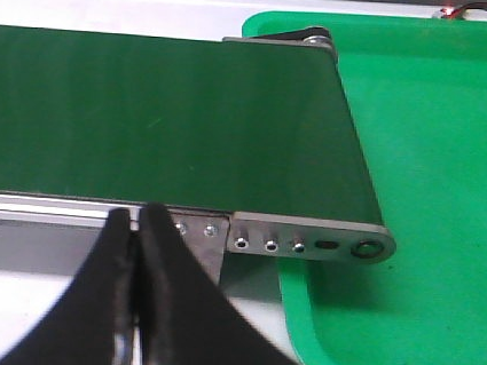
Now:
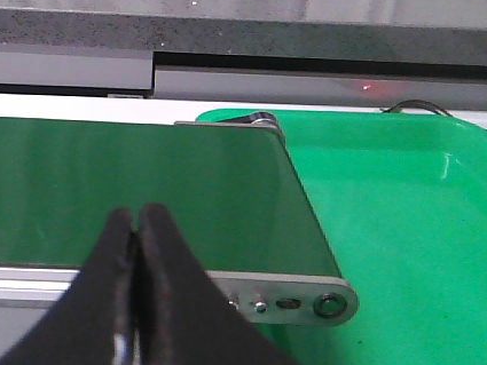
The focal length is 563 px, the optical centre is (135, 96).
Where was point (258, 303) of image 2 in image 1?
[297, 244]
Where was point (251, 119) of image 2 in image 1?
[304, 35]
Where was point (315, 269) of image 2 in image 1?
[356, 214]
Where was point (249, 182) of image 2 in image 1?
[296, 112]
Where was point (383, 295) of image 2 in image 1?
[419, 220]
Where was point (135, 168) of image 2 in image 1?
[181, 92]
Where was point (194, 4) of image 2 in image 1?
out of view
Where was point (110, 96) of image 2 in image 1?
out of view
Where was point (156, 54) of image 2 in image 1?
out of view
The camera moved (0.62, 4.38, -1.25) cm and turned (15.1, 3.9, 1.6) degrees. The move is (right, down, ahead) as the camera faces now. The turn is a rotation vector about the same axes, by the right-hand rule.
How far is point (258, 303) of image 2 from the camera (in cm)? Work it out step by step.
In image 1: (297, 244)
Lens distortion: small
Without the rotation = (297, 244) rotated by (-15.1, -3.9, -1.6) degrees = (278, 409)
Disparity in y = 409 - 303 = 106 px
Pixels from centre = 409 - 96 = 313 px
Depth = (focal length * move down - pixels from centre * move ahead) / disparity = (563 * 4.38 - 313 * (-1.25)) / 106 = (2465.94 - (-391.25)) / 106 = 2857.19 / 106 = 27.0 cm
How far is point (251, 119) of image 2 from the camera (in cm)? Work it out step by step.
In image 1: (304, 35)
Lens distortion: small
Without the rotation = (304, 35) rotated by (-15.1, -3.9, -1.6) degrees = (264, 180)
Disparity in y = 180 - 119 = 61 px
Pixels from centre = 180 - 96 = 84 px
Depth = (focal length * move down - pixels from centre * move ahead) / disparity = (563 * 4.38 - 84 * (-1.25)) / 61 = (2465.94 - (-105)) / 61 = 2570.94 / 61 = 42.1 cm
